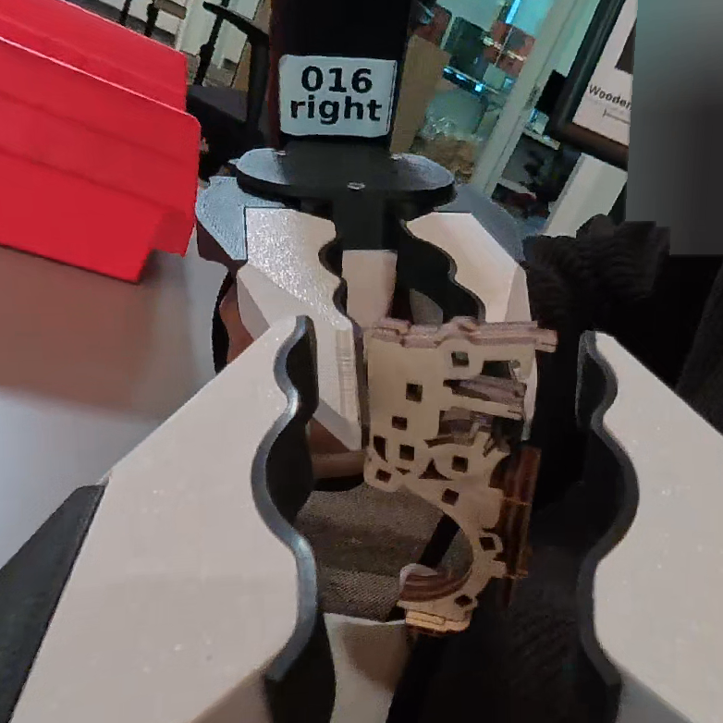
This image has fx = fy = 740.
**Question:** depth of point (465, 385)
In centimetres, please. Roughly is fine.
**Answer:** roughly 15 centimetres

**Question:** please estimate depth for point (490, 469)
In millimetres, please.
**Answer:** roughly 154 millimetres

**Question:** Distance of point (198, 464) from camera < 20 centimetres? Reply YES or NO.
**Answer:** YES

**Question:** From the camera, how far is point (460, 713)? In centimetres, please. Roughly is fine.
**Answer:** roughly 24 centimetres

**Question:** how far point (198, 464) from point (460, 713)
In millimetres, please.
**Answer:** roughly 184 millimetres

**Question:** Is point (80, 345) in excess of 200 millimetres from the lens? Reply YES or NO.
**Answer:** YES

